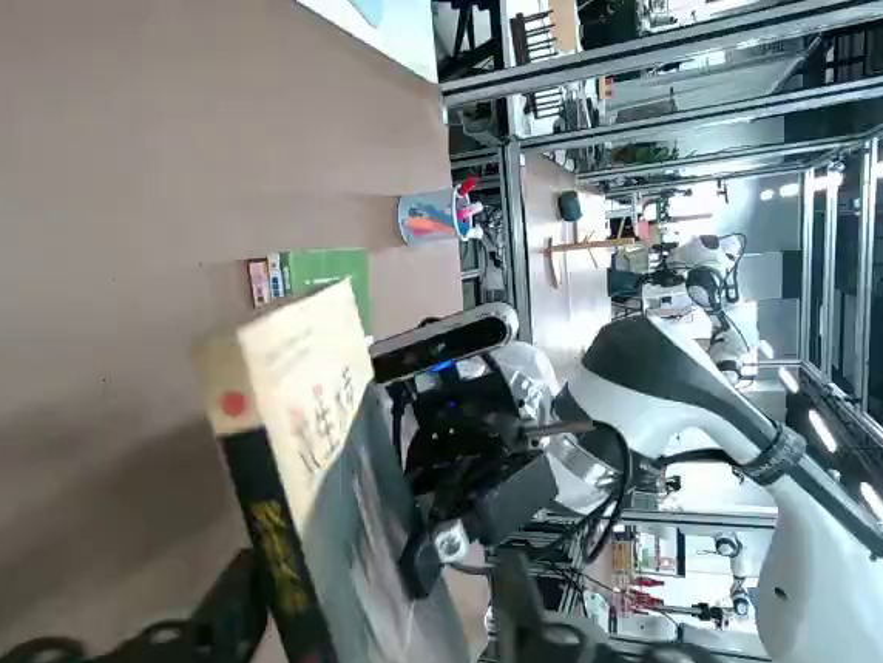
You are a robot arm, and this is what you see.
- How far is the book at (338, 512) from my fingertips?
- Approximately 0.8 in
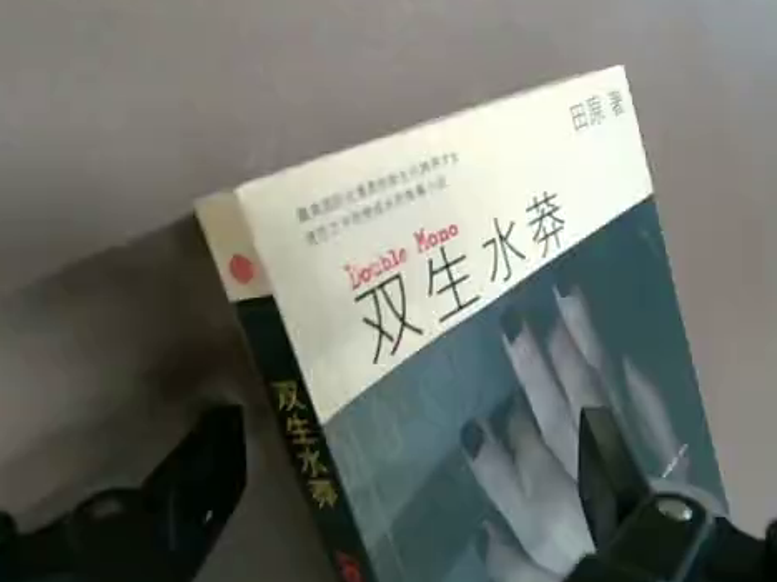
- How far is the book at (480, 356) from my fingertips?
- Approximately 1.0 in
